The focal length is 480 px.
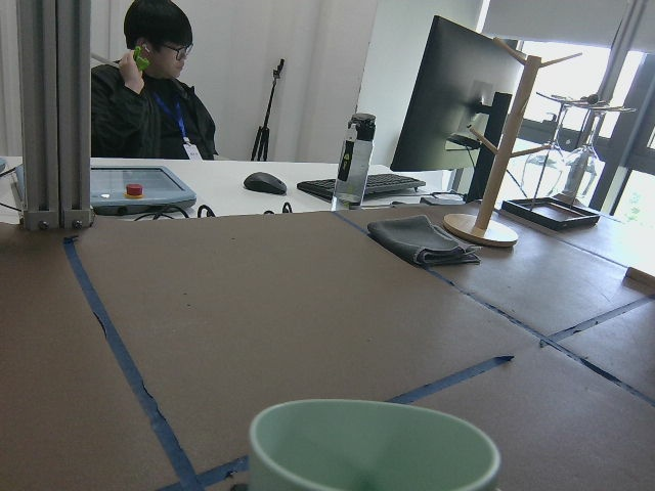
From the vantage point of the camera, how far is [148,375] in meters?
0.345

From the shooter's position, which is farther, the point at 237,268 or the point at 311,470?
the point at 237,268

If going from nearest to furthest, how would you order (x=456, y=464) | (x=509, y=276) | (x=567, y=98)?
(x=456, y=464), (x=509, y=276), (x=567, y=98)

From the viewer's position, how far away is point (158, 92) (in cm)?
167.4

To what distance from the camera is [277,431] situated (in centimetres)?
16.8

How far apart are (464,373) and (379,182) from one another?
3.350 ft

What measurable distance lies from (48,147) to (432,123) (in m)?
0.775

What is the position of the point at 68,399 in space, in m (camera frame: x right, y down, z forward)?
(-0.170, 0.099, 0.310)

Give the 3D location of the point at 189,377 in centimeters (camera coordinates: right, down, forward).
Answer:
(-10.2, 9.6, 35.1)

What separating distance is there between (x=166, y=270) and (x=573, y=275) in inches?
23.09

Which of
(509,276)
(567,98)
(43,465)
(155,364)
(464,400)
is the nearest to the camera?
(43,465)

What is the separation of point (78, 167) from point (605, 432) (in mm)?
565

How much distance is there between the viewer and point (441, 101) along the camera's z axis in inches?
40.73

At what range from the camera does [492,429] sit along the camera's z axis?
0.359m

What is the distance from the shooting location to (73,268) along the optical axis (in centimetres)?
46.5

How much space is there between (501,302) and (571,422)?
21.1 centimetres

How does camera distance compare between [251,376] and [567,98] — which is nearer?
[251,376]

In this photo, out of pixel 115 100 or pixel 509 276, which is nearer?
pixel 509 276

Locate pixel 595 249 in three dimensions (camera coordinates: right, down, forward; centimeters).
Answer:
(49.7, 0.1, 88.5)

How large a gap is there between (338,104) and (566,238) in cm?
171.4

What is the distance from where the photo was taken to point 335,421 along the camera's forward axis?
179 mm

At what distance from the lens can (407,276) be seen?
60.0 cm

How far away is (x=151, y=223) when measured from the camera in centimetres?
60.9
